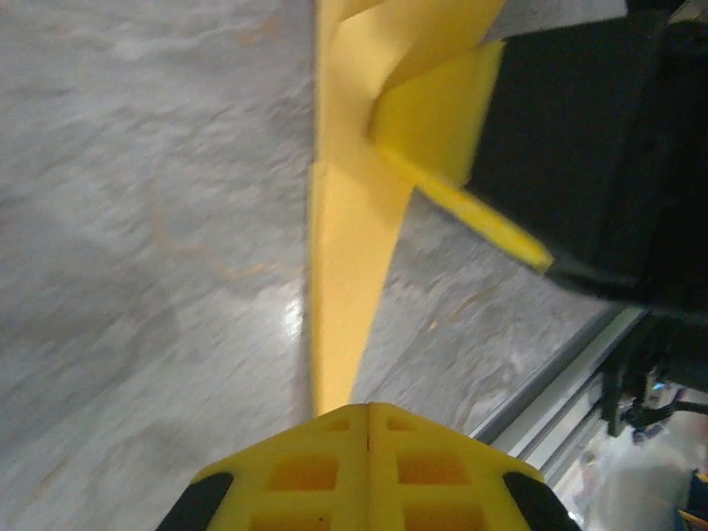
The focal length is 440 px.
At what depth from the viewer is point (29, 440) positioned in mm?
88

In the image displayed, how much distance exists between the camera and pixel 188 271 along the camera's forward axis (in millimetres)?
103

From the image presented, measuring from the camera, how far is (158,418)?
4.12 inches

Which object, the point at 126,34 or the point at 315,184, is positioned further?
the point at 315,184

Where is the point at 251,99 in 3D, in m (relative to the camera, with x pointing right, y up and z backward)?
(-0.026, 0.040, -0.104)

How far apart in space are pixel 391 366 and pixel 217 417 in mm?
64

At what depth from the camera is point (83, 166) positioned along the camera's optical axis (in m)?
0.085

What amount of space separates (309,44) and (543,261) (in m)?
0.083

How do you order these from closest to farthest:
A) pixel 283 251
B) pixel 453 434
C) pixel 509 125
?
1. pixel 453 434
2. pixel 509 125
3. pixel 283 251

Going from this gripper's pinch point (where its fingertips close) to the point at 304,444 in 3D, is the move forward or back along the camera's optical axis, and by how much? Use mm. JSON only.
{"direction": "back", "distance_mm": 20}

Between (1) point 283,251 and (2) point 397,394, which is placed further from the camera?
(2) point 397,394

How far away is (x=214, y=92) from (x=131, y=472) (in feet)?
0.301

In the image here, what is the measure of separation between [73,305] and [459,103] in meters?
0.096

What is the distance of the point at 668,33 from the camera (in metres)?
0.095

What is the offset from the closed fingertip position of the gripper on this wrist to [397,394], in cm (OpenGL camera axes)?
(1.3, -1.3, -6.8)

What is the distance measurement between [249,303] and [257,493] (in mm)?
61

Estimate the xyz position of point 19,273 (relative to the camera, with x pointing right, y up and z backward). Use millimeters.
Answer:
(-65, -1, -82)

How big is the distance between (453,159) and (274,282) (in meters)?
0.056

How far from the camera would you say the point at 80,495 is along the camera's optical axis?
0.096 metres

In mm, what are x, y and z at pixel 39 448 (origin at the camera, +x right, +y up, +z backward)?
(-67, -38, -90)

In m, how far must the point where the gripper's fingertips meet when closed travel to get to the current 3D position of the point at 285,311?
0.043

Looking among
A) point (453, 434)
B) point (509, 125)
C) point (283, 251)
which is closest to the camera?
point (453, 434)

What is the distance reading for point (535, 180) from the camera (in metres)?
0.096

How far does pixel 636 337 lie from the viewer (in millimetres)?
312

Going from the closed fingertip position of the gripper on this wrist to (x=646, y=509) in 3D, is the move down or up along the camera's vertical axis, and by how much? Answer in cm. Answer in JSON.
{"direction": "down", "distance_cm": 22.6}

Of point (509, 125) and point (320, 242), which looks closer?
point (509, 125)

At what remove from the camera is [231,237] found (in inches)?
4.25
